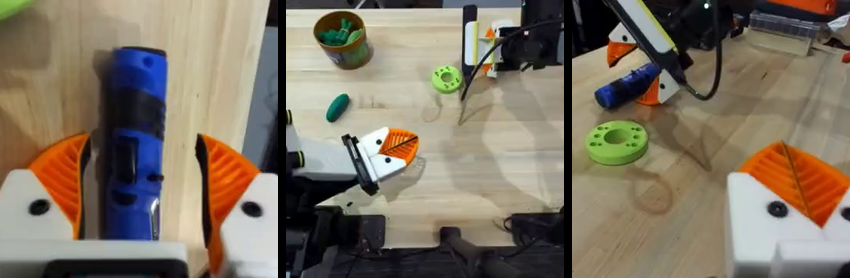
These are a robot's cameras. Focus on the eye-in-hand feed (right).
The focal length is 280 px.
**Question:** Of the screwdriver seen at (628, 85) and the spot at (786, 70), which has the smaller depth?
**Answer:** screwdriver seen at (628, 85)

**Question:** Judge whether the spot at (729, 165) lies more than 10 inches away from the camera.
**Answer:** Yes.

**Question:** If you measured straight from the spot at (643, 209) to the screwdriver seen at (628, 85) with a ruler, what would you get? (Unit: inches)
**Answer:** 10.6

